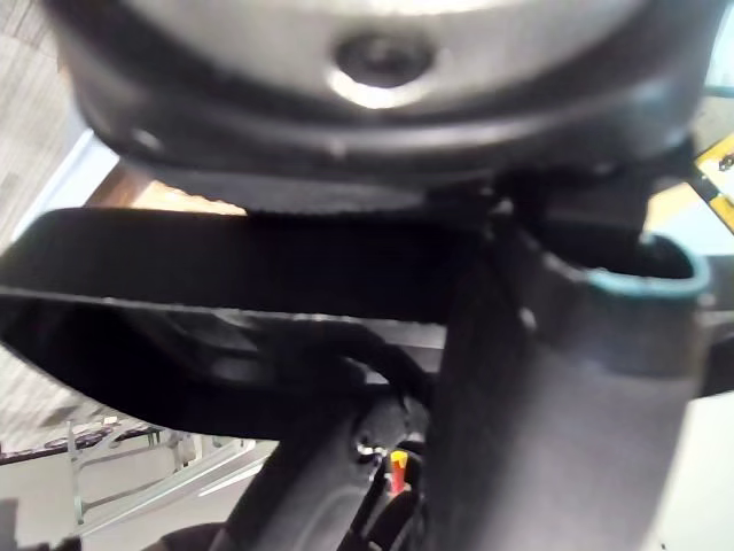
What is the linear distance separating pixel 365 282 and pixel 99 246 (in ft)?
0.215

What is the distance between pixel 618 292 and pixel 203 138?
0.067 m

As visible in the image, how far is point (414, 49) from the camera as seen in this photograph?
46 mm

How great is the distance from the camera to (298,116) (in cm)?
5.5

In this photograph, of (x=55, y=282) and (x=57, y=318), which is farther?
(x=57, y=318)

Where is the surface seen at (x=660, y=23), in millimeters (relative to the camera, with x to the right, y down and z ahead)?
(31, -31, 38)

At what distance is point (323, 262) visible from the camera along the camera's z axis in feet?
0.242

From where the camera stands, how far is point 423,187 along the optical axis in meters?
0.062

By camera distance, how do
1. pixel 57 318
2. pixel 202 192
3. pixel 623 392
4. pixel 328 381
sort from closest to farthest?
pixel 623 392, pixel 202 192, pixel 57 318, pixel 328 381

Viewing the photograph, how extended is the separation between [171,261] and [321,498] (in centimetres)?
8.8

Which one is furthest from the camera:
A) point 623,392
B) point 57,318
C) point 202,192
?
point 57,318

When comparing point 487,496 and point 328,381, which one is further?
point 328,381

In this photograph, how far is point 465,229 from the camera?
7.0 cm

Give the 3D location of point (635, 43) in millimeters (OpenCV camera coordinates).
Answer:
(30, -30, 41)

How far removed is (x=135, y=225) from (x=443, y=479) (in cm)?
9.3

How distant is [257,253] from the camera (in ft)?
0.250

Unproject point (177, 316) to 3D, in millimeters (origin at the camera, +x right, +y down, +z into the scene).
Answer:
(-86, 10, 144)

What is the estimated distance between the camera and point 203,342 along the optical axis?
0.528ft

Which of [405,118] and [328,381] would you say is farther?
[328,381]

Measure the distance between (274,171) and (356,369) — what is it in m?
0.109

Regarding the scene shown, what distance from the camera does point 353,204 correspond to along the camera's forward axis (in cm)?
6.8

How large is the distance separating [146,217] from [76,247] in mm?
17

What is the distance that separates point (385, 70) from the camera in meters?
0.049
